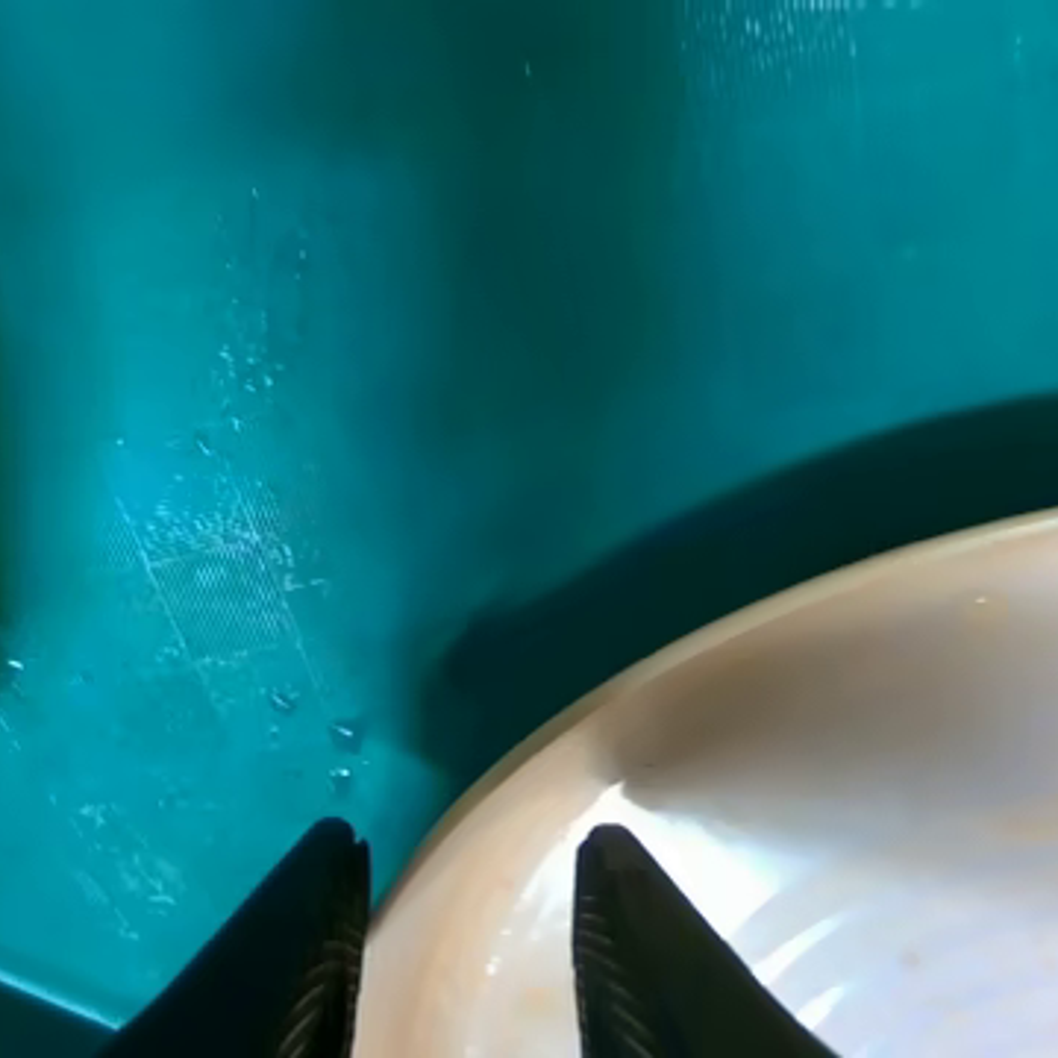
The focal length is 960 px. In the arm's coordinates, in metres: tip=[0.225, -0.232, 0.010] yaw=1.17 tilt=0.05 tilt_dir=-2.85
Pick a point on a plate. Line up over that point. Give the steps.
Plate: at (1006, 780)
Where the gripper would land: (467, 827)
Gap right in the image ≈ 0.055 m
Gap up in the image ≈ 0.009 m
Image right, in the arm's axes = (cos(yaw), sin(yaw)) = (cos(1.17), sin(1.17)) = (0.390, 0.921)
Image up, in the arm's axes = (-sin(yaw), cos(yaw)) = (-0.921, 0.390)
Move = gap right × image right + gap up × image up = 0.055 × (0.390, 0.921) + 0.009 × (-0.921, 0.390) = (0.013, 0.054) m
New position = tip + move = (0.225, -0.232) + (0.013, 0.054) = (0.238, -0.178) m
Length of the move = √(0.013² + 0.054²) = 0.056 m
Lined up before moving (within 0.02 m)? 0.056 ≥ 0.02, so no
